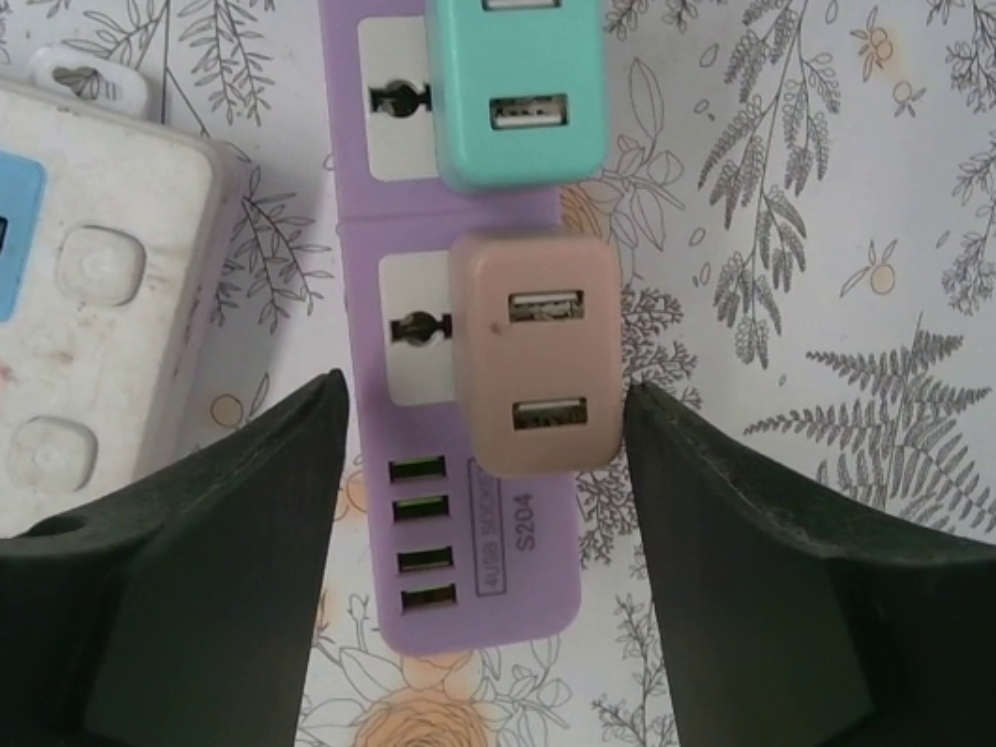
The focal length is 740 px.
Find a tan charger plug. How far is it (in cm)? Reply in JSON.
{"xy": [537, 351], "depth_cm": 12.1}
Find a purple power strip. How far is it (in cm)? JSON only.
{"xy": [379, 220], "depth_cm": 15.5}
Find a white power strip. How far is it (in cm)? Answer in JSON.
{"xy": [59, 288], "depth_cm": 15.1}
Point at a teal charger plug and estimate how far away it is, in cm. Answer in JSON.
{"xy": [516, 51], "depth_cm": 11.4}
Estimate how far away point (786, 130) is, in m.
0.201
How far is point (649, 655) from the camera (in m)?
0.216
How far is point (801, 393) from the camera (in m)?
0.212
